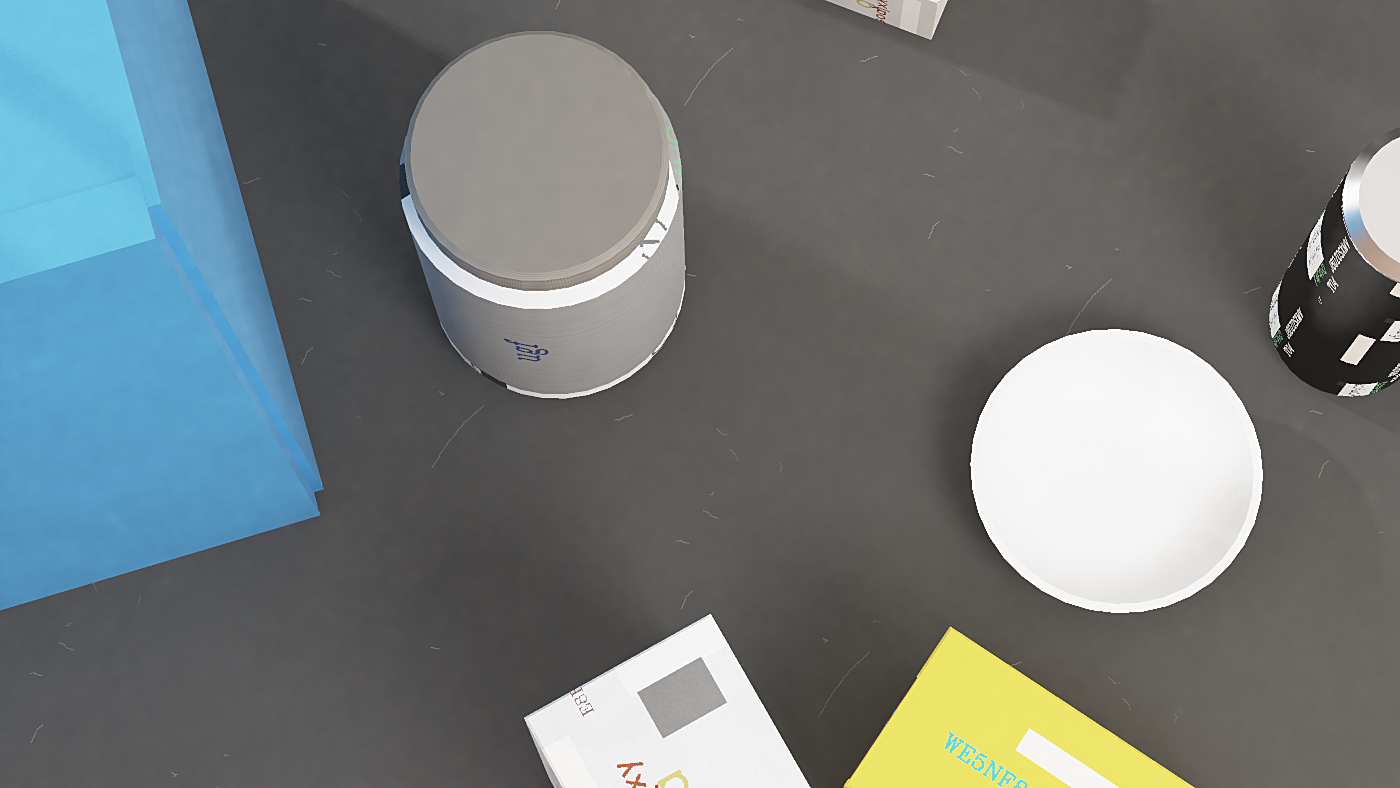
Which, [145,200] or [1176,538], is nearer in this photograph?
[145,200]

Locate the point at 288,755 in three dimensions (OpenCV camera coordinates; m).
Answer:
(-0.137, 0.121, 0.995)

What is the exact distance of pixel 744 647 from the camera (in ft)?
3.291

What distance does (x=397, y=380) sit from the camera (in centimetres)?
102.8

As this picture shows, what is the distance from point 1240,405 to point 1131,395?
39mm

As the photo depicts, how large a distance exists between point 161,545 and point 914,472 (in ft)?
0.836

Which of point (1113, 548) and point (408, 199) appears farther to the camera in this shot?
point (1113, 548)

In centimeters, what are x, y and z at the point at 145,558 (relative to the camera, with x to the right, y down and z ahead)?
(-18.6, 5.5, 100.1)

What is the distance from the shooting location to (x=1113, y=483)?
101.3 centimetres

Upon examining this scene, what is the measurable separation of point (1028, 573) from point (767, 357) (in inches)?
4.71

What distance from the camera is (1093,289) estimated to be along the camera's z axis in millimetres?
1035

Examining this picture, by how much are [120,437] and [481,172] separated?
136 mm

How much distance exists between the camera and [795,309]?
1033 mm

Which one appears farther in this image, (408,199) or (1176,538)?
(1176,538)

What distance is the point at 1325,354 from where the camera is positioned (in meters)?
0.986

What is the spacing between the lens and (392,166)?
41.26 inches

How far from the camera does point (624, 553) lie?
1.012 metres
